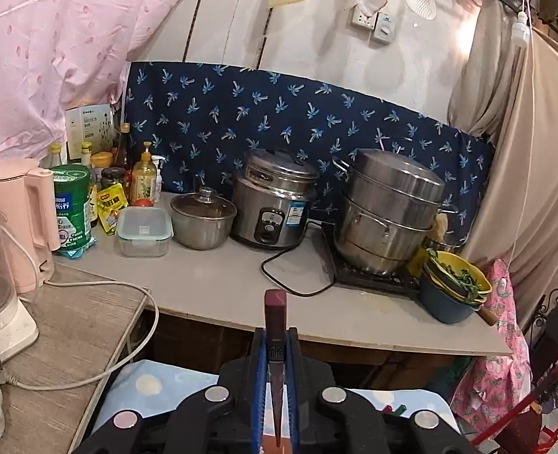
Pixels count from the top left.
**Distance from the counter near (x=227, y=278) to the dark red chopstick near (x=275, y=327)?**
629 millimeters

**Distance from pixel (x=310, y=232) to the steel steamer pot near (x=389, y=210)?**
407 millimeters

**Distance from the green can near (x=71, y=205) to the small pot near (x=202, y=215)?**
342 millimeters

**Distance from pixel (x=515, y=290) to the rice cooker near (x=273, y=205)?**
1237 millimeters

